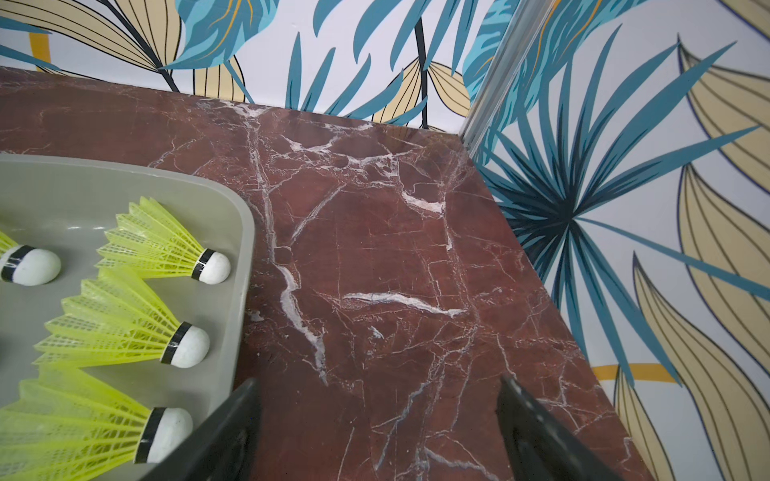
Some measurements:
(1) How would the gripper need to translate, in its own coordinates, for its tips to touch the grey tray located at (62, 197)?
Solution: left by 26 centimeters / up by 2 centimeters / forward by 15 centimeters
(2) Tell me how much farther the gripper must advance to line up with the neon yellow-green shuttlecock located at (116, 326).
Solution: approx. 6 centimeters
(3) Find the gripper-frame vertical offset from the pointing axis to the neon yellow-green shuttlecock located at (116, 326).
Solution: down by 3 centimeters
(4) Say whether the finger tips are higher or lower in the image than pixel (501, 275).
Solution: lower
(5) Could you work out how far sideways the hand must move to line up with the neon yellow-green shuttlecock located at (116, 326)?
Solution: left by 16 centimeters
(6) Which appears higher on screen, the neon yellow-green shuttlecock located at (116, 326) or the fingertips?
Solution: the neon yellow-green shuttlecock located at (116, 326)
